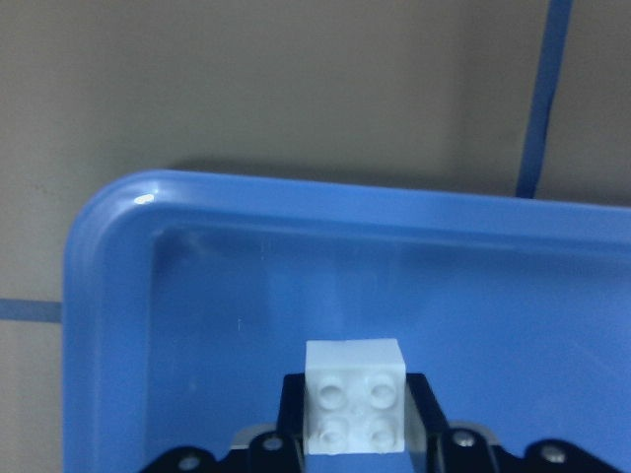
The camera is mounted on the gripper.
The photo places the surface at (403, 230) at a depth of eighteen centimetres.
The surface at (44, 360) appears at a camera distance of twenty centimetres.
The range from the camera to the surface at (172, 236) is twenty centimetres.
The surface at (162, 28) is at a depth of eighteen centimetres.
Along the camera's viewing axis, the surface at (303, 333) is twenty-one centimetres out.
